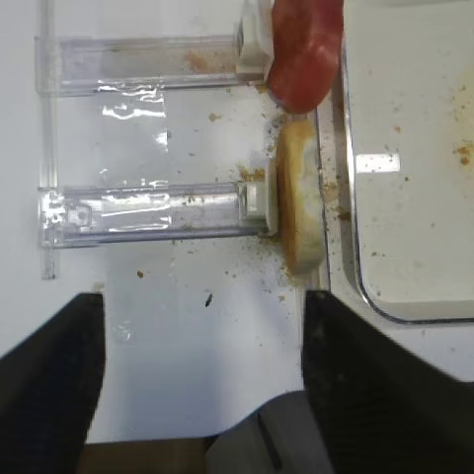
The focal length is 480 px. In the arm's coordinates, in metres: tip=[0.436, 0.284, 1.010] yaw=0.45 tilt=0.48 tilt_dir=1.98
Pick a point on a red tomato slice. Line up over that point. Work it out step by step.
Red tomato slice: at (308, 27)
Going straight down, the gripper lands at: (192, 287)
Offset right in the image ≈ 0.064 m
Offset up in the image ≈ 0.146 m
Image right, in the arm's axes = (cos(yaw), sin(yaw)) = (cos(0.45), sin(0.45)) = (0.900, 0.435)
Image up, in the arm's axes = (-sin(yaw), cos(yaw)) = (-0.435, 0.900)
Move = offset right * image right + offset up * image up = 0.064 * (0.900, 0.435) + 0.146 * (-0.435, 0.900) = (-0.006, 0.159) m
New position = tip + move = (0.436, 0.284) + (-0.006, 0.159) = (0.430, 0.443) m
Length of the move = sqrt((-0.006)^2 + 0.159^2) = 0.159 m
Lined up before moving (within 0.02 m)? 0.159 >= 0.02, so no
